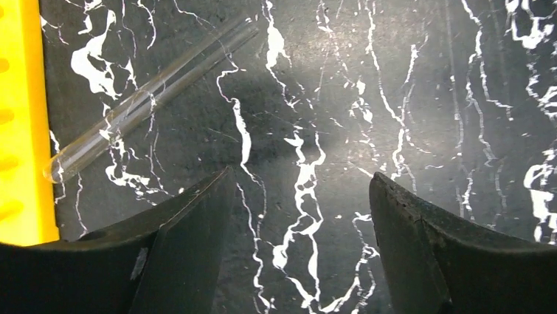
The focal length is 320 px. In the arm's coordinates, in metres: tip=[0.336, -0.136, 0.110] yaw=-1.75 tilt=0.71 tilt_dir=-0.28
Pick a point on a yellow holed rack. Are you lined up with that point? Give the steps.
Yellow holed rack: pixel (18, 107)
Spot straight below the gripper: (291, 143)
Error right in the image ≈ -0.178 m
Error up in the image ≈ 0.029 m
Image right, in the arm's axes = (cos(yaw), sin(yaw)) = (cos(-1.75), sin(-1.75)) = (-0.178, -0.984)
Image up, in the arm's axes = (-sin(yaw), cos(yaw)) = (0.984, -0.178)
Move = error right * image right + error up * image up = -0.178 * (-0.178, -0.984) + 0.029 * (0.984, -0.178) = (0.060, 0.170) m
Goal = tip + move = (0.336, -0.136) + (0.060, 0.170) = (0.396, 0.034) m
Length of the move = sqrt(0.060^2 + 0.170^2) = 0.180 m
Lined up (within 0.02 m)? 0.180 >= 0.02, so no
